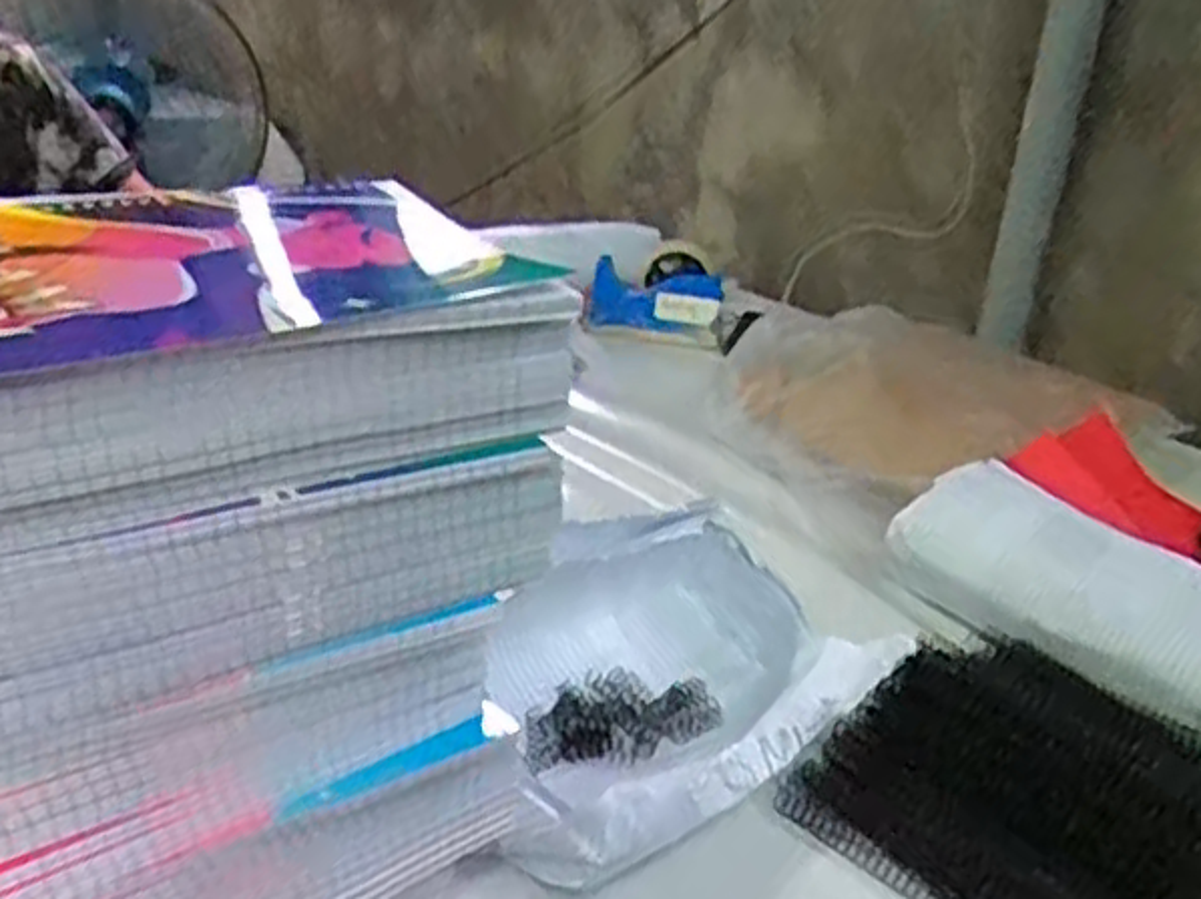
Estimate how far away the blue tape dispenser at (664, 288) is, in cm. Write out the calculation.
Opposite edges: (586, 293), (724, 293)
Real span ~ 16.5 cm
Span in the image = 724 - 586 = 138 px
Focal length ~ 1180 px
Distance from the camera = focal length * real span / span in the image = 1180 * 16.5 / 138 = 141.1 cm
